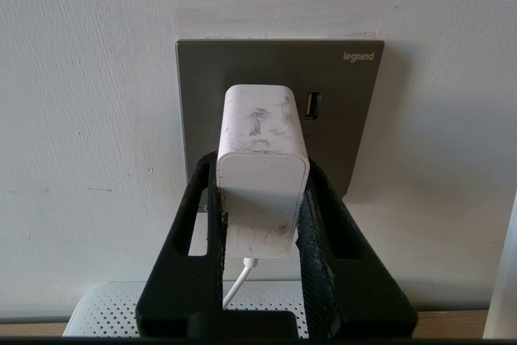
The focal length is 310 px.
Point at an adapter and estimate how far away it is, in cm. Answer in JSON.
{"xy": [262, 168], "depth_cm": 10.1}
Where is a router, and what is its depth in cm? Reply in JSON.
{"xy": [105, 306], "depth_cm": 20.2}
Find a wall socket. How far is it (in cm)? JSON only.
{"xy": [343, 95], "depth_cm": 14.4}
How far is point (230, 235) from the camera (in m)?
0.119
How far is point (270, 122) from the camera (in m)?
0.111
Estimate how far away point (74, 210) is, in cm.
18.5
